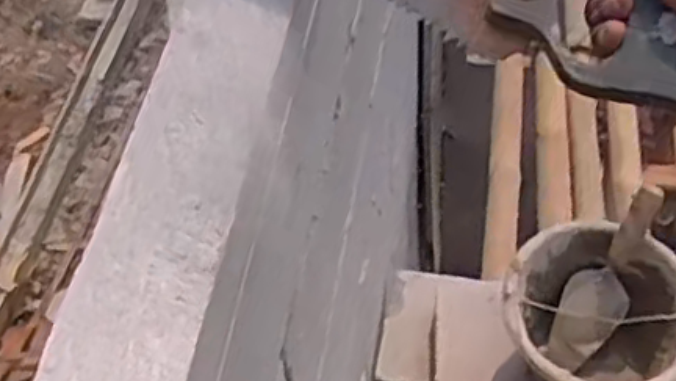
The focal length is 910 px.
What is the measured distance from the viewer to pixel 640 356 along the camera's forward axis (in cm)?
129.1

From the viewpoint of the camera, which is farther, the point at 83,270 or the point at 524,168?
the point at 524,168

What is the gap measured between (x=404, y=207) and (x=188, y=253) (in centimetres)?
167.4

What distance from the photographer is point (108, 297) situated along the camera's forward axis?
0.460 m

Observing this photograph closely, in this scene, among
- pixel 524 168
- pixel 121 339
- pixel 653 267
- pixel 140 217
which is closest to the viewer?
pixel 121 339

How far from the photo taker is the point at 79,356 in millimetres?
439

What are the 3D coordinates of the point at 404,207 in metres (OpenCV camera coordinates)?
(0.156, 0.039, 2.126)

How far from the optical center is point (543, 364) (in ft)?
3.763

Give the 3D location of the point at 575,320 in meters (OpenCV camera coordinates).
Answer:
(0.342, 0.186, 1.312)

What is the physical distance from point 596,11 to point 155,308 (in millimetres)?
283

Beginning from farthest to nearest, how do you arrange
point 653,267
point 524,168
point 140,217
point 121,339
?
point 524,168 > point 653,267 > point 140,217 > point 121,339

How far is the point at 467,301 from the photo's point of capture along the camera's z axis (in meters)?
1.456

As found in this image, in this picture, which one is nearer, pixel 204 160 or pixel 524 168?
pixel 204 160

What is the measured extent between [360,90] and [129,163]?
0.578 meters

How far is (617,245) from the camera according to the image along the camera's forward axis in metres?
1.284

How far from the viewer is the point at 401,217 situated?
213.0 cm

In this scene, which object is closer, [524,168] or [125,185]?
[125,185]

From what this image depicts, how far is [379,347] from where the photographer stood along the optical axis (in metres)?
1.413

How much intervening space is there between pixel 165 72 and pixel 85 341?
0.178 metres

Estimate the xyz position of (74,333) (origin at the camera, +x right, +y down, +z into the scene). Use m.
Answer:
(-0.127, 0.068, 0.449)

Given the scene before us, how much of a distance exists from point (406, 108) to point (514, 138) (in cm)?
23.3

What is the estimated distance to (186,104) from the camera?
1.736 ft

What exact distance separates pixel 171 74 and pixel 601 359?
0.954 meters
